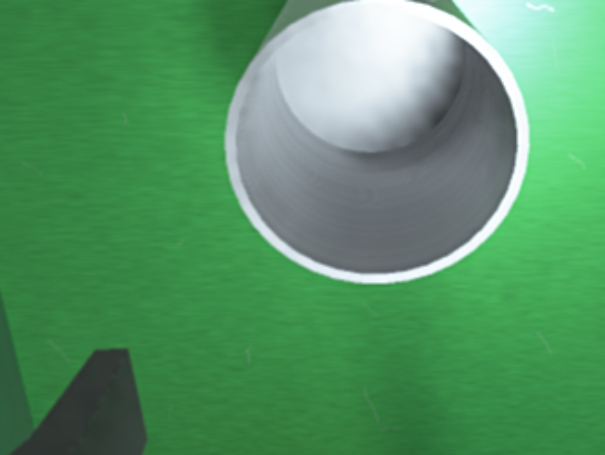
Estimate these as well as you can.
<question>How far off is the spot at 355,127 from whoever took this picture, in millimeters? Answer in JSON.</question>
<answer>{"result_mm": 314}</answer>
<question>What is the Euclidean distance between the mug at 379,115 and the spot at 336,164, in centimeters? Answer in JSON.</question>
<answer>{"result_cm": 3.3}</answer>
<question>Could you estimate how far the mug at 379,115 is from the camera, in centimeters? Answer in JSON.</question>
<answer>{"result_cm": 31.0}</answer>
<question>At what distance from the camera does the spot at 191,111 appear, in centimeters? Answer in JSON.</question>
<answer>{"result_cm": 32.1}</answer>
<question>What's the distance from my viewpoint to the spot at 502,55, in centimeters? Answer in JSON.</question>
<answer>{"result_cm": 29.7}</answer>
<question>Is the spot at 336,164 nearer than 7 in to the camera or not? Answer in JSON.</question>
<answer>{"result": false}</answer>
